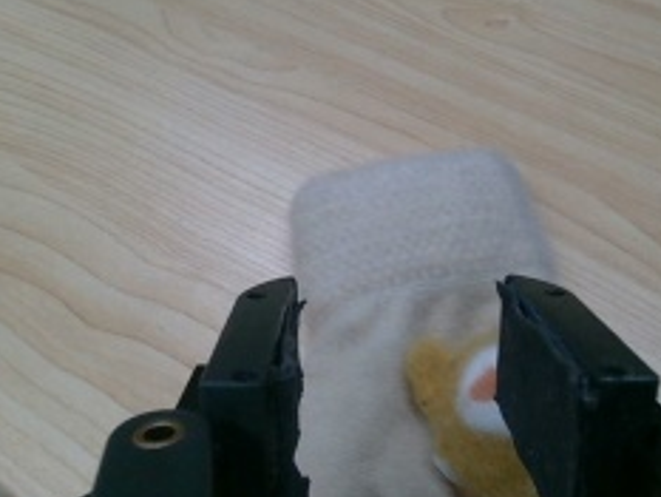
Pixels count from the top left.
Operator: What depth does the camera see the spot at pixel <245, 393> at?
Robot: 0.070 m
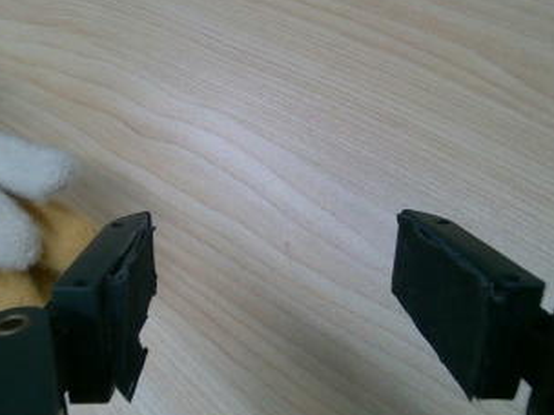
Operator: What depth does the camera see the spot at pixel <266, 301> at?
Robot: 0.155 m
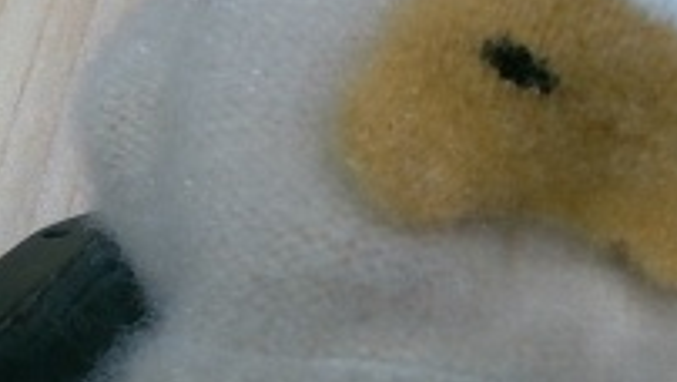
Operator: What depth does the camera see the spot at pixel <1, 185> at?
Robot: 0.113 m
